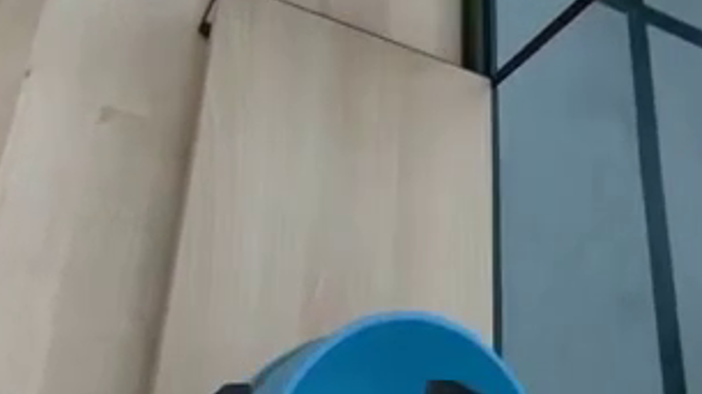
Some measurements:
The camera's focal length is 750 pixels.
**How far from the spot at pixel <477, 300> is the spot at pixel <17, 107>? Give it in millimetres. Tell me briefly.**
Just about 295 millimeters.

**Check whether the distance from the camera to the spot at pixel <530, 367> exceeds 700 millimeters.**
Yes.

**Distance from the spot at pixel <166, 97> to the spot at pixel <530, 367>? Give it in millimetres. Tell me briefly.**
Somewhere around 1292 millimeters.

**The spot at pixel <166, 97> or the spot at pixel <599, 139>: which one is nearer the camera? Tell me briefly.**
The spot at pixel <166, 97> is nearer the lens.

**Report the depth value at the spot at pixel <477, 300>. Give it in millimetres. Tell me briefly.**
Around 457 millimeters.

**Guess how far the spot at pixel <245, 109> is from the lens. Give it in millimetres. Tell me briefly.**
Roughly 437 millimeters.

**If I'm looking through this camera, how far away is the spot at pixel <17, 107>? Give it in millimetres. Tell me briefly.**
About 417 millimeters from the camera.

